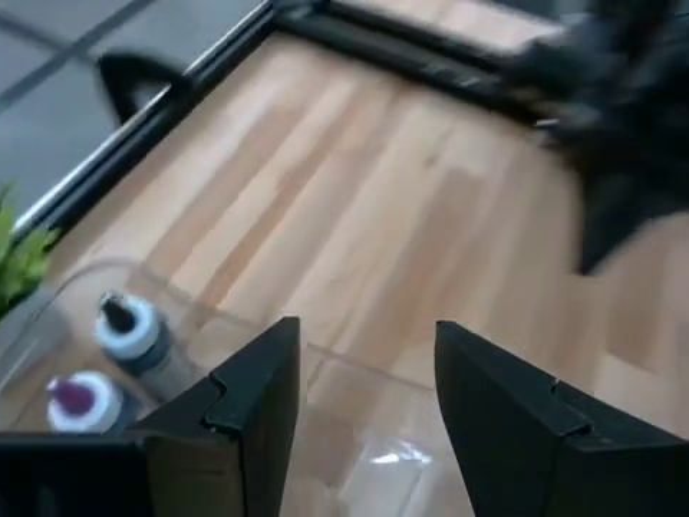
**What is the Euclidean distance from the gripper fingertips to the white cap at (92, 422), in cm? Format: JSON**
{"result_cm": 16.2}

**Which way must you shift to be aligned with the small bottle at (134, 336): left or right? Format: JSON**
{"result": "left"}

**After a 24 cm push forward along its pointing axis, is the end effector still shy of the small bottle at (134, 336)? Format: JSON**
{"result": false}

